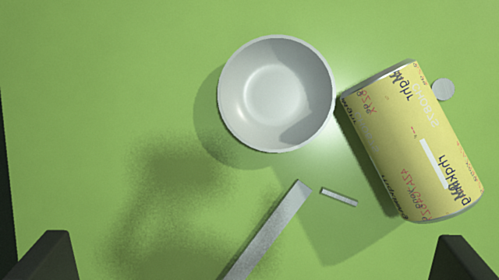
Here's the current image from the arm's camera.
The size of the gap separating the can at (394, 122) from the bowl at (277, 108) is 0.4 cm.
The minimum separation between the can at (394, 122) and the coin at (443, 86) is 2.5 cm.
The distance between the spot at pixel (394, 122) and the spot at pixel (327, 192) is 9.4 cm.
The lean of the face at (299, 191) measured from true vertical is 90 degrees.
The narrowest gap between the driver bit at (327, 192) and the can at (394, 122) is 2.9 cm.
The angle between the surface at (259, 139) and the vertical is 45 degrees.
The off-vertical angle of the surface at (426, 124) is 78 degrees.
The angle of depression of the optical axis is 87 degrees.
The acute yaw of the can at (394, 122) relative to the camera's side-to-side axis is 63 degrees.
